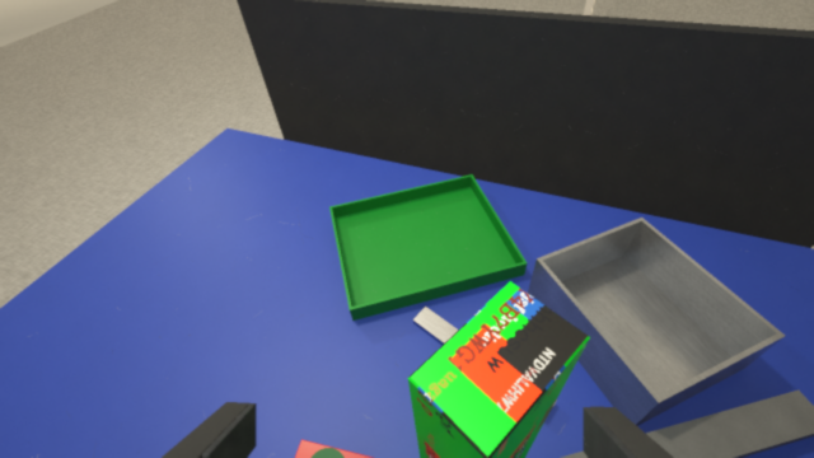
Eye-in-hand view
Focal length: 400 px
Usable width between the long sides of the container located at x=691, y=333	11 centimetres
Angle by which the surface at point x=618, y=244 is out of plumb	0 deg
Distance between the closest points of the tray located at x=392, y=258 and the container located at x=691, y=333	2 centimetres
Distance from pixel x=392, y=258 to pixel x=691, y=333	29 centimetres
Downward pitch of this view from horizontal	46 deg
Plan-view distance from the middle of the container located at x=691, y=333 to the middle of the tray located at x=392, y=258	22 centimetres
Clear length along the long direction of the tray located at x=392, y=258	18 centimetres
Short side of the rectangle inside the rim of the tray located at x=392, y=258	14 centimetres
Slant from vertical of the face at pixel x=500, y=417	90 deg
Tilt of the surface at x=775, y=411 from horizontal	0 deg
